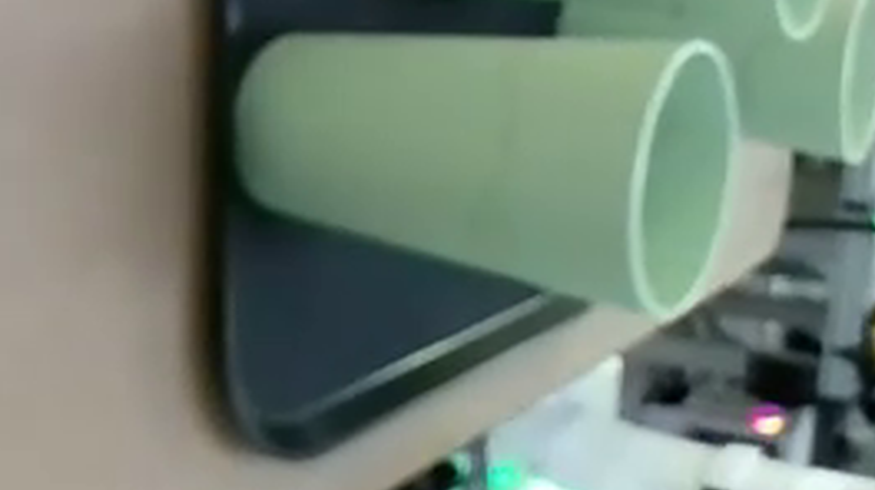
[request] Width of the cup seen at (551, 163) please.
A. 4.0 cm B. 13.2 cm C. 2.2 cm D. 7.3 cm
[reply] D
